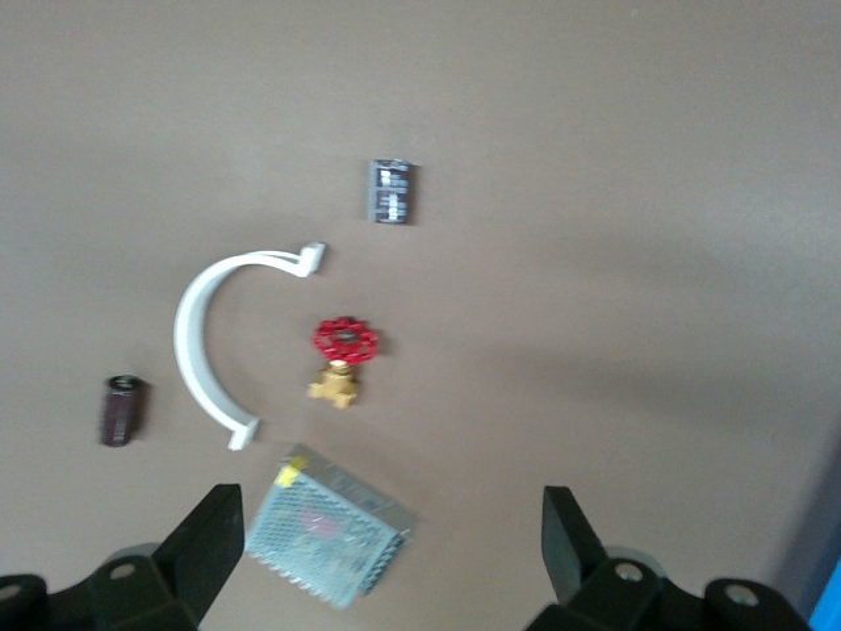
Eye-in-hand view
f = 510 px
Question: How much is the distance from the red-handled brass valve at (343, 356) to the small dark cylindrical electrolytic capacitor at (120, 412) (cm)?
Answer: Around 23.4 centimetres, point to point.

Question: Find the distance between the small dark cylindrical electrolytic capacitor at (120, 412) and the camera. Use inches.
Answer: About 18.2 inches.

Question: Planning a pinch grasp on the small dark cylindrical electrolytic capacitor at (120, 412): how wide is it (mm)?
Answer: Roughly 34 millimetres.

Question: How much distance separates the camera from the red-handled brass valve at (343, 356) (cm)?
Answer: Roughly 39.3 centimetres.

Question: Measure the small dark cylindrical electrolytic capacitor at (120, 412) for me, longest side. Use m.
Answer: About 0.068 metres.

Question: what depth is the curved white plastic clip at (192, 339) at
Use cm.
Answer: Maybe 44.7 centimetres.

